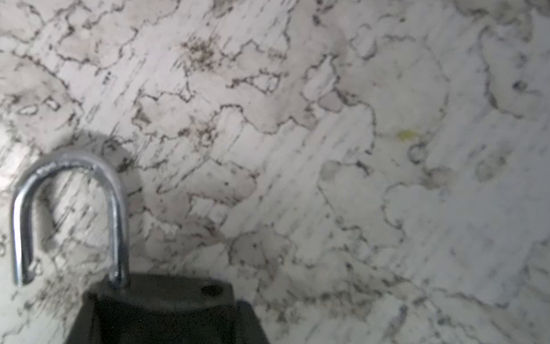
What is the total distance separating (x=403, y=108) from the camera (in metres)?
0.104

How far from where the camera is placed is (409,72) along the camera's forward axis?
0.102 meters

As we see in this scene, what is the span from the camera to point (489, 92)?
0.357 ft

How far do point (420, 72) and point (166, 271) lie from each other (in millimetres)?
78

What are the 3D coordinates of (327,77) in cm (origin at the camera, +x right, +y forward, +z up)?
(1.2, 9.7, 2.2)

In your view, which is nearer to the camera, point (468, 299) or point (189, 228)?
point (189, 228)

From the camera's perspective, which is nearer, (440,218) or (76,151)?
(76,151)

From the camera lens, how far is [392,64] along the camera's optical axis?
100mm

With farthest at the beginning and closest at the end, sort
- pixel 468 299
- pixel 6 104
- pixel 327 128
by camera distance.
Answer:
pixel 468 299, pixel 327 128, pixel 6 104

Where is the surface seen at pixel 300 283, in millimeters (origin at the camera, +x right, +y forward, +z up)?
(5, 108, -26)

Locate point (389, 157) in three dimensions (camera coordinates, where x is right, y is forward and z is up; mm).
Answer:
(27, 106, 4)

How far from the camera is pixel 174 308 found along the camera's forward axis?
0.086 m

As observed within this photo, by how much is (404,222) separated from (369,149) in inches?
0.80

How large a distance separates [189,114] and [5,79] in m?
0.045

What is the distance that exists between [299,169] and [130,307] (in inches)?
1.96

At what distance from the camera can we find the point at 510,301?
12.5cm

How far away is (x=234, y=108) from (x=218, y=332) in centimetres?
4.7

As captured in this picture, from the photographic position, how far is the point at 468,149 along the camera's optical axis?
0.111 meters

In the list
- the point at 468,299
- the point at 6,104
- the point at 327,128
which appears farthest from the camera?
the point at 468,299

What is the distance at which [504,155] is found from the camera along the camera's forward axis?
114 millimetres

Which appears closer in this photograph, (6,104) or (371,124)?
(6,104)

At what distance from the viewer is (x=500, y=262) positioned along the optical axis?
0.398 feet

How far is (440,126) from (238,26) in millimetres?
55
